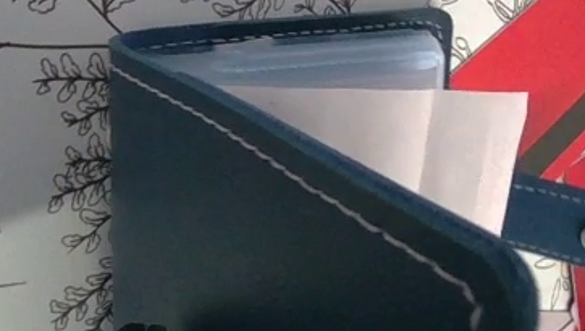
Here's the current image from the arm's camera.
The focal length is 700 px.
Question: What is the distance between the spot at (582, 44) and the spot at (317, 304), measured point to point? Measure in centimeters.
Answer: 14.7cm

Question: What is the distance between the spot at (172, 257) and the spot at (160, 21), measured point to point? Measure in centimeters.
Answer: 4.3cm

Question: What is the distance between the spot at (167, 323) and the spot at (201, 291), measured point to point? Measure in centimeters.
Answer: 1.5cm

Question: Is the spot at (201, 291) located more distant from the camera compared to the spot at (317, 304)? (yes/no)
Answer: yes

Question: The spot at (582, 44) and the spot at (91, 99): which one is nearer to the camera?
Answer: the spot at (91, 99)

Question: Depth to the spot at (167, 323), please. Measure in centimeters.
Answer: 10.2cm

